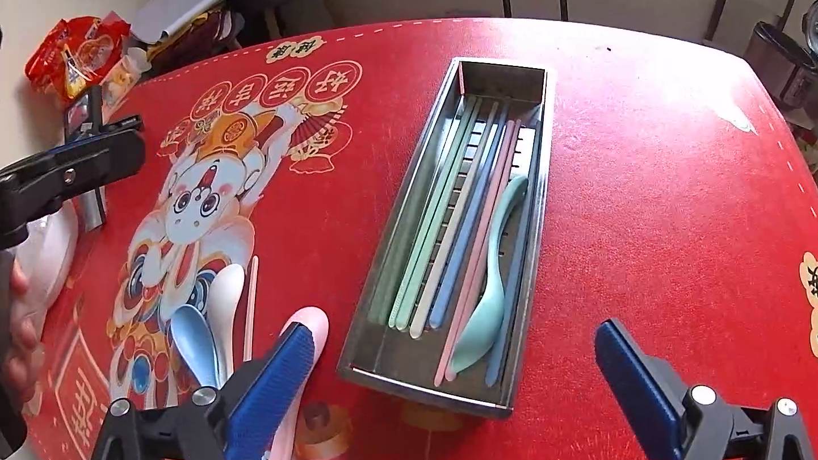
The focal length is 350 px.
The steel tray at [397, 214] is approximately 0.094 metres in width.
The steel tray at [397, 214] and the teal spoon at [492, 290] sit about 0.077 metres from each other.
